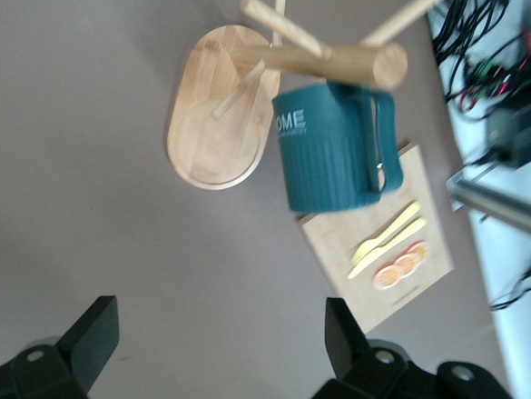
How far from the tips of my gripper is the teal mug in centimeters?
15.4 cm
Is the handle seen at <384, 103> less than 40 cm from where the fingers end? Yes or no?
yes
